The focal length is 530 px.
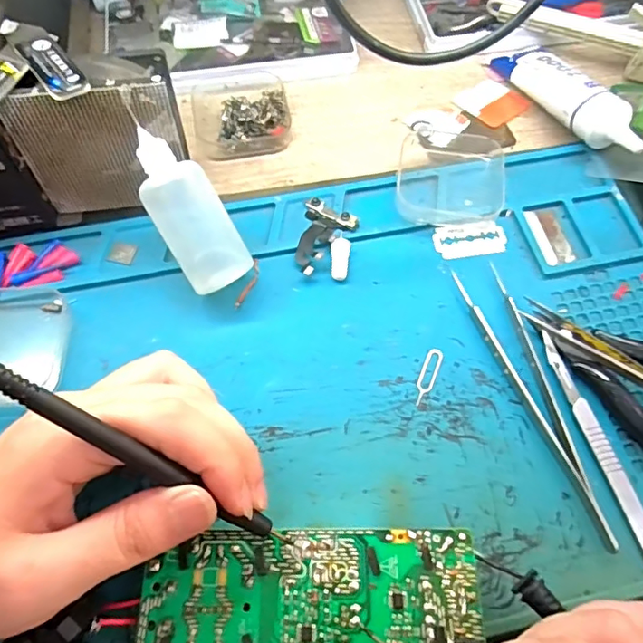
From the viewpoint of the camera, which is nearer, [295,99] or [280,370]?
[280,370]

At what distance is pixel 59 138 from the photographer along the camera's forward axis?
0.884 feet

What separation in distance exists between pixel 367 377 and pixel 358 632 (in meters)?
0.116

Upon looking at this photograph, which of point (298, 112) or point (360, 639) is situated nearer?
point (360, 639)

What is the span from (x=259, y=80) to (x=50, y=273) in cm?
19.2

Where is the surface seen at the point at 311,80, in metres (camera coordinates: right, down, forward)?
(-0.007, -0.170, 0.376)

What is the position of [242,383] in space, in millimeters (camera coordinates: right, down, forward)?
(-41, 32, 276)

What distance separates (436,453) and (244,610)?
11.1 centimetres

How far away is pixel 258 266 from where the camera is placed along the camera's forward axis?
30.3cm

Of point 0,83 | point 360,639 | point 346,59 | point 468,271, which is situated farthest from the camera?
point 346,59

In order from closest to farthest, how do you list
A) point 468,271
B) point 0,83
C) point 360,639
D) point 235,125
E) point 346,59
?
point 360,639 < point 0,83 < point 468,271 < point 235,125 < point 346,59

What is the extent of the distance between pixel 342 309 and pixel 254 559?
13.6 cm

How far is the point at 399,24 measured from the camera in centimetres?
40.5

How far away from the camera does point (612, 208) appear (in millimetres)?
324

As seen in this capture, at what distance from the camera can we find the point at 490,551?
0.788 feet

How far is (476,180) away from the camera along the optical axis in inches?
13.05

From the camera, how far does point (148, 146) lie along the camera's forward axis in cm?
26.2

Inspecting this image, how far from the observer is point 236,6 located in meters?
0.405

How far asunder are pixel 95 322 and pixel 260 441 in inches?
4.36

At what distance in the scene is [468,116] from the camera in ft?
1.194

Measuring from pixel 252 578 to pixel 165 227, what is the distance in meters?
0.168

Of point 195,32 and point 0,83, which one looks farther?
point 195,32

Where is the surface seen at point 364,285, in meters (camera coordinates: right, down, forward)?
(0.024, -0.020, 0.301)
